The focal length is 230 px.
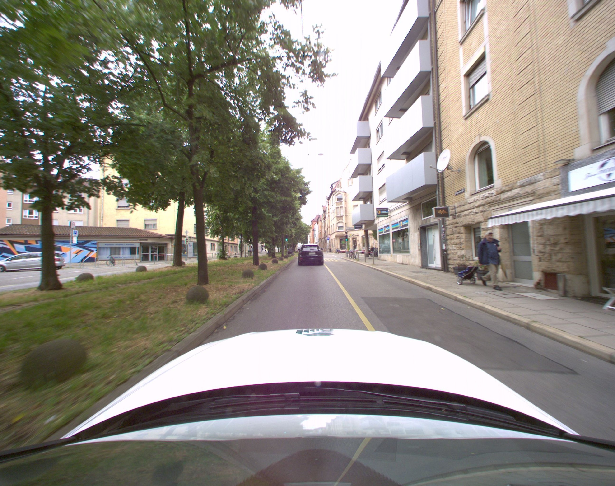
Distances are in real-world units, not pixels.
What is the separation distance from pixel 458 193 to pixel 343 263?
10.4 m

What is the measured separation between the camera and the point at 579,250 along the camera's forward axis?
19.3ft

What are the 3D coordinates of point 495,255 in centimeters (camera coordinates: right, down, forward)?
(565, 43, 706)

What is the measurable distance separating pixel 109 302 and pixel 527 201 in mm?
11689

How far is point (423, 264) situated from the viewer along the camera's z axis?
13.5 metres

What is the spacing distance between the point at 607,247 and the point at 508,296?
2.32 m

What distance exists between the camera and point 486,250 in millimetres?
7160

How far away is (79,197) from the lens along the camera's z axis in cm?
813

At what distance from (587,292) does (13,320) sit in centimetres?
1259

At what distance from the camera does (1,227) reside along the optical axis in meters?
28.0

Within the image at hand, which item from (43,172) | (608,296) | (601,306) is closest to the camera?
(601,306)

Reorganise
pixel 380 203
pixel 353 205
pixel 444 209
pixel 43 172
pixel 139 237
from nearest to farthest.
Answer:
pixel 43 172 < pixel 444 209 < pixel 380 203 < pixel 139 237 < pixel 353 205

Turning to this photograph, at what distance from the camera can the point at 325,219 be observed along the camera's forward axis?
71212 millimetres

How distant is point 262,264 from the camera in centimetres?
1549

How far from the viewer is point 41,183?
7.07m

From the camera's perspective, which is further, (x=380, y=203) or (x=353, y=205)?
(x=353, y=205)

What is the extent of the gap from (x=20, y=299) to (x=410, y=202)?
17079mm

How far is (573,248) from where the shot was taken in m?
5.88

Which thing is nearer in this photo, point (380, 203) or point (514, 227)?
point (514, 227)

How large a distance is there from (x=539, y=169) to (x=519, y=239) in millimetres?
2517

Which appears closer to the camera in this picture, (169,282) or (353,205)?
(169,282)

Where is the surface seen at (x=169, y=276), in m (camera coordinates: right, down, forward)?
(-6.19, 1.51, 10.00)

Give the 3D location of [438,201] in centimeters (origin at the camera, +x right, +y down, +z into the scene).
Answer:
(625, -197, 1133)
